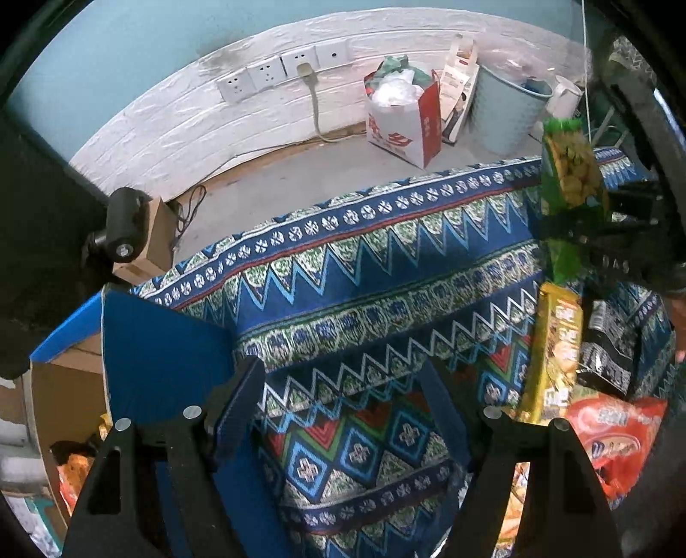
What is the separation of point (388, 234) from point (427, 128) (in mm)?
494

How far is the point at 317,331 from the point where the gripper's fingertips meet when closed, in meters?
0.049

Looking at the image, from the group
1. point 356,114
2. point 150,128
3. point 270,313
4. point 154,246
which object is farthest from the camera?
point 356,114

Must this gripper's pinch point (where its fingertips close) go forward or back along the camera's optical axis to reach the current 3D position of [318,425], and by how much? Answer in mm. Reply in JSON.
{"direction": "forward", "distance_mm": 23}

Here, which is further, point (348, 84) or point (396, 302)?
point (348, 84)

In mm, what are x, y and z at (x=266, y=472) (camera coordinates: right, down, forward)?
(-53, 131, 150)

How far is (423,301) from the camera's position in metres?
0.185

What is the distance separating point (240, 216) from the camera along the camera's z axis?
2.257 feet

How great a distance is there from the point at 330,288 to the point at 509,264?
151 millimetres

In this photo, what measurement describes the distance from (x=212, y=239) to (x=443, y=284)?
0.679 meters

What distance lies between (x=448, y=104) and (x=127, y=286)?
1111mm

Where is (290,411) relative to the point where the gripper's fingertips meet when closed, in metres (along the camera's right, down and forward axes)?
(-0.033, 0.045, 0.025)

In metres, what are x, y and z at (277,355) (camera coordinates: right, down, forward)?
(-0.043, 0.044, 0.168)

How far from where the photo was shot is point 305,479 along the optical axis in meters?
0.139

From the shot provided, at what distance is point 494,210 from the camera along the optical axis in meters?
0.193

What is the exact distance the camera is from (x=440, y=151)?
2.192 ft

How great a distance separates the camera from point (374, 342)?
0.579ft

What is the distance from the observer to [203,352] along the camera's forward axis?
14.9 centimetres

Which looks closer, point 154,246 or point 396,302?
point 396,302

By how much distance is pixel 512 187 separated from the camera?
0.192m

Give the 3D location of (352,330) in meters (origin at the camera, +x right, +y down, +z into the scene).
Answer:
(0.008, 0.028, 0.179)

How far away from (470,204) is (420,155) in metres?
0.496

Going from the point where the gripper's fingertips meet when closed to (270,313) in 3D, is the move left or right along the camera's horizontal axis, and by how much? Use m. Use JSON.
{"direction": "left", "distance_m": 0.049}

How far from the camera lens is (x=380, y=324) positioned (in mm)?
181

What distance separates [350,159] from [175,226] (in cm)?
58.9

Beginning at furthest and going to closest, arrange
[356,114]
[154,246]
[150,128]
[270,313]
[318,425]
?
[356,114], [154,246], [150,128], [270,313], [318,425]
